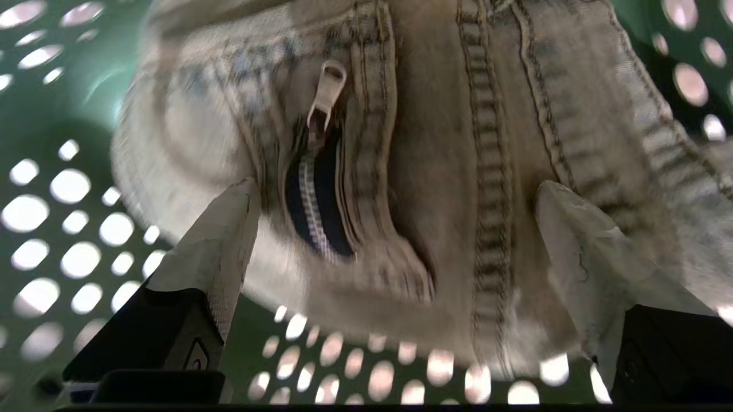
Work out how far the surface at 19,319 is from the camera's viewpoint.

Approximately 18.3 cm.

